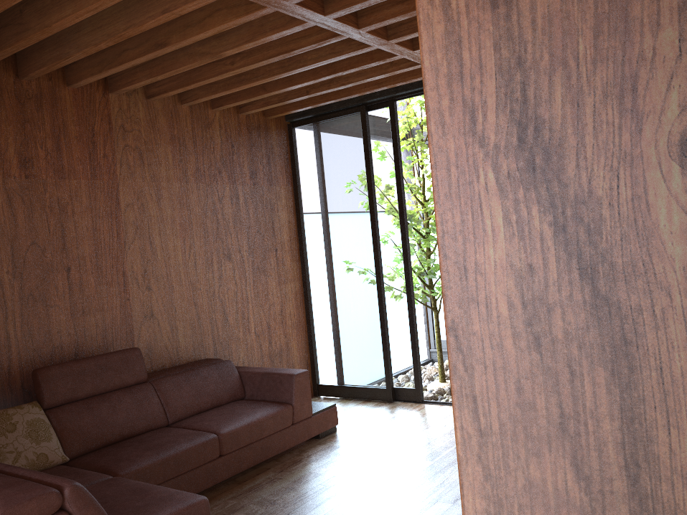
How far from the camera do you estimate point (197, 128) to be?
14.6ft

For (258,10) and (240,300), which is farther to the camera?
(240,300)

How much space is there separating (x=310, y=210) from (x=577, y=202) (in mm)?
4960

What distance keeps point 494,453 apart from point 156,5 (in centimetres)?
287

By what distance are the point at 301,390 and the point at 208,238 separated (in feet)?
4.23

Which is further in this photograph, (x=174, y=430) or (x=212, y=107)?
(x=212, y=107)

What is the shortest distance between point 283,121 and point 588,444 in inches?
202

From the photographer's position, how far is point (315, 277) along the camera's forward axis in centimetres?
522

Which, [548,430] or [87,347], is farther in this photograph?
[87,347]

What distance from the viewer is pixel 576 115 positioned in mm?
263

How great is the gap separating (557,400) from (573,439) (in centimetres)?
2

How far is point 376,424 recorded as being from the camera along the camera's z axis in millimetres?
4325

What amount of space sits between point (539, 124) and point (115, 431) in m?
3.47

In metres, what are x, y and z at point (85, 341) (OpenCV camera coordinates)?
(-1.48, 0.48, 3.66)

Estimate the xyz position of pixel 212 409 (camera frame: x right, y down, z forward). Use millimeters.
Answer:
(-797, 925, 3858)

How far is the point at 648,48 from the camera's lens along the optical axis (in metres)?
0.25

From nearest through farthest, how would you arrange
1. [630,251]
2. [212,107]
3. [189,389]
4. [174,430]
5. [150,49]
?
[630,251] → [150,49] → [174,430] → [189,389] → [212,107]

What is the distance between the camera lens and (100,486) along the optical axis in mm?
2689

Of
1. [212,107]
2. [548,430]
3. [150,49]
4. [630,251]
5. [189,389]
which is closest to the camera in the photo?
[630,251]

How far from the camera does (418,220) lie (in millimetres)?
5607

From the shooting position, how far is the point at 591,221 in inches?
10.3

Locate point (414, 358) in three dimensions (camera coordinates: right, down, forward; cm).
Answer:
(53, 76, 477)

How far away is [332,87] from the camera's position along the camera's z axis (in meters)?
4.30
